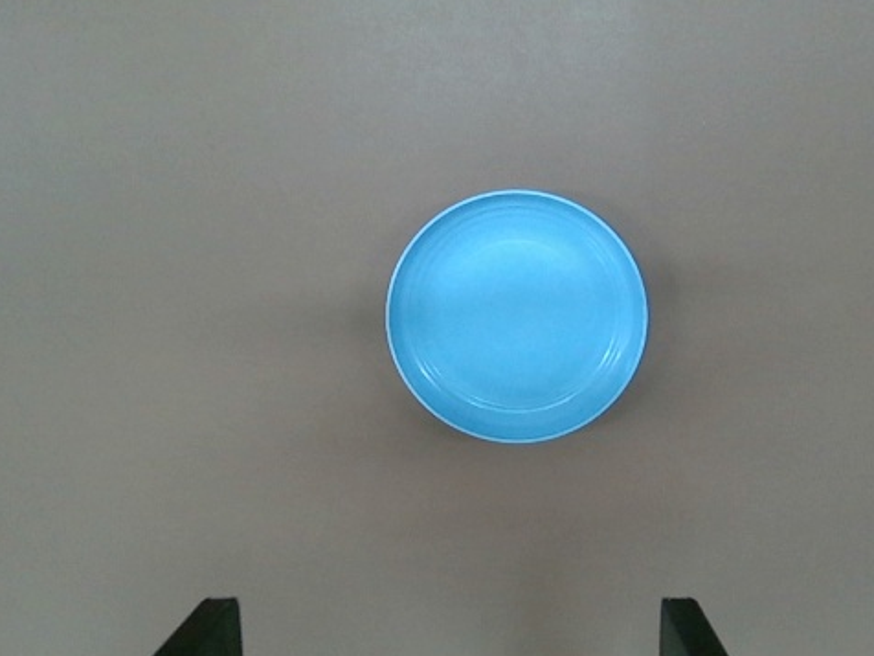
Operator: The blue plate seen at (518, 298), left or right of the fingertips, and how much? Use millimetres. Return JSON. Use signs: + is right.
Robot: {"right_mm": 26}
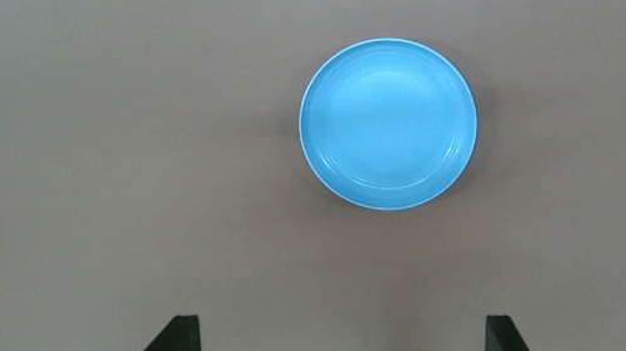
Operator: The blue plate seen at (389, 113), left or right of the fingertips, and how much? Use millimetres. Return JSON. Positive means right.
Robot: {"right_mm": 26}
